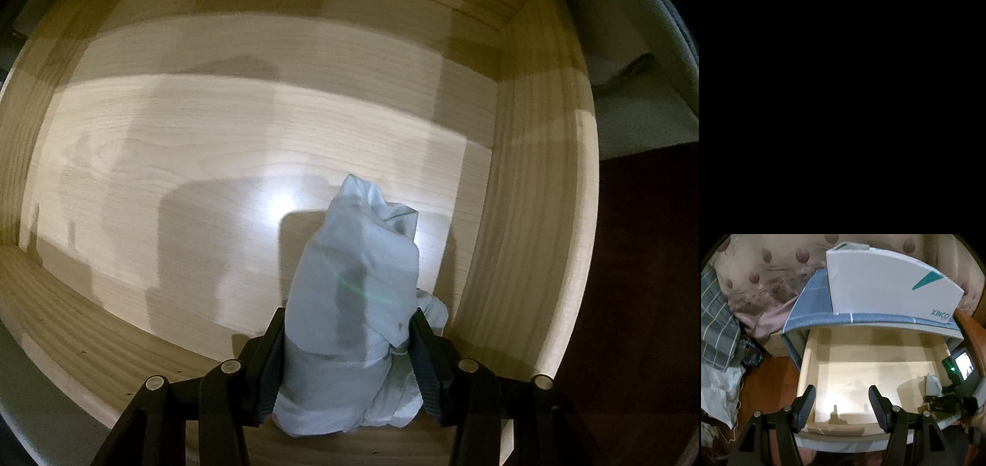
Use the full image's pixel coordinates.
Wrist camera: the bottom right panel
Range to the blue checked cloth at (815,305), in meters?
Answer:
Around 0.208 meters
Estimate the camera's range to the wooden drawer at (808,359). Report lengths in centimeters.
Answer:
Around 22.6 centimeters
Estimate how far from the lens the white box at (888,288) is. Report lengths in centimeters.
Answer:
Around 13.7 centimeters
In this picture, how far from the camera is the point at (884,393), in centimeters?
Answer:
Around 24.9 centimeters
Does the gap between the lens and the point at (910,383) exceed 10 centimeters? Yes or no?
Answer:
Yes
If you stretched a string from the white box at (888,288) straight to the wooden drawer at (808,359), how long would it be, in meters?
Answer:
Around 0.204 meters
